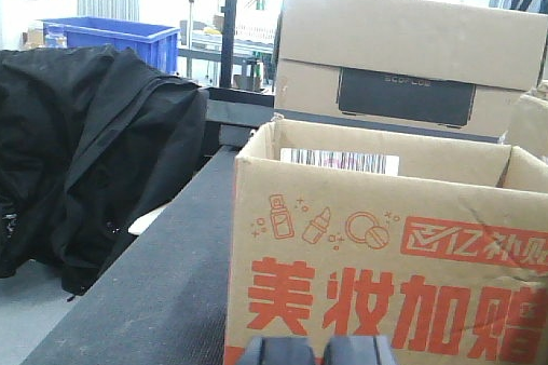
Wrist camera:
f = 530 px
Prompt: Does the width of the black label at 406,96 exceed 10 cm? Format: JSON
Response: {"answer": false}

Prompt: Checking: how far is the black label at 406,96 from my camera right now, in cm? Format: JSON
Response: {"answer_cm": 92.6}

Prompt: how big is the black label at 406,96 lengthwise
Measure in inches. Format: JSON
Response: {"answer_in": 9.1}

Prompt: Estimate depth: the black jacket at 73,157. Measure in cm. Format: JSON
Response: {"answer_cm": 106.1}

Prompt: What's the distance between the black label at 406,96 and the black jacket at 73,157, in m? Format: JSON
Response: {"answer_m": 0.651}

